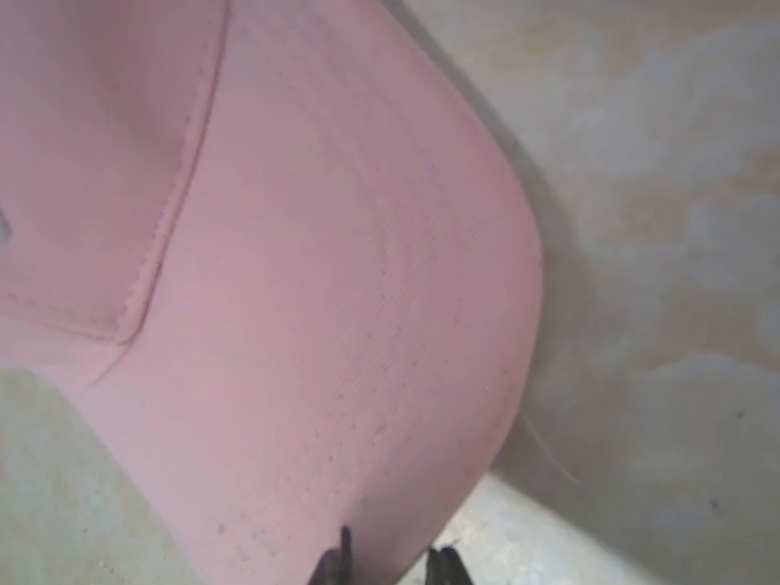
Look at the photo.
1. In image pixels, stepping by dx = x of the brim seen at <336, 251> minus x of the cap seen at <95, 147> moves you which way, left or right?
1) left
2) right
2
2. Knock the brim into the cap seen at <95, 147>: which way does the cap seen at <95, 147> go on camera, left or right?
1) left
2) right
1
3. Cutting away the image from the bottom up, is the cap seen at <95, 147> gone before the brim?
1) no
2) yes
1
